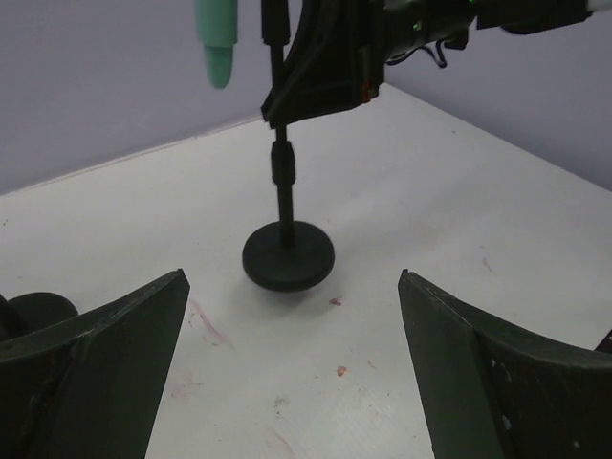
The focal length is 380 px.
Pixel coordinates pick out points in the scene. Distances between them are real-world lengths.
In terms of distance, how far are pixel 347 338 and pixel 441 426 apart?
0.344m

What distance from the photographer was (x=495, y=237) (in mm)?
575

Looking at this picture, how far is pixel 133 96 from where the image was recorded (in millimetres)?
656

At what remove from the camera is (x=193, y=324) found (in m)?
0.447

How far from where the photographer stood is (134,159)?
0.695 metres

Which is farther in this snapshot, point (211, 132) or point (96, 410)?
point (211, 132)

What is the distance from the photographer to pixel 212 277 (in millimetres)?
499

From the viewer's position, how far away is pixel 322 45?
0.989 ft

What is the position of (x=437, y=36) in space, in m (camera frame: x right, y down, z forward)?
(0.114, -0.175, 0.329)

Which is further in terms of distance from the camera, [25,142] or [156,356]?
[25,142]

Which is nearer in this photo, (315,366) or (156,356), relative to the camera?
(156,356)

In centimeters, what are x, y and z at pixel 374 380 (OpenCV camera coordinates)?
(7.2, 15.9, 40.5)

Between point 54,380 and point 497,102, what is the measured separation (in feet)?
3.056

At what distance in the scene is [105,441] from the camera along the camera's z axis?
0.299 ft

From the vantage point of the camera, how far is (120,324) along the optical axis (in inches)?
3.85

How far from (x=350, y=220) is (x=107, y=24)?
0.482m

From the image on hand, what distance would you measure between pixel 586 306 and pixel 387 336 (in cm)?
27.6
